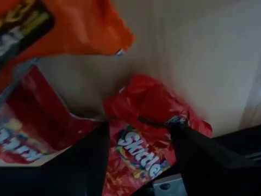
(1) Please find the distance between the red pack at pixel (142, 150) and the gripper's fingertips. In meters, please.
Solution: Roughly 0.013 meters.
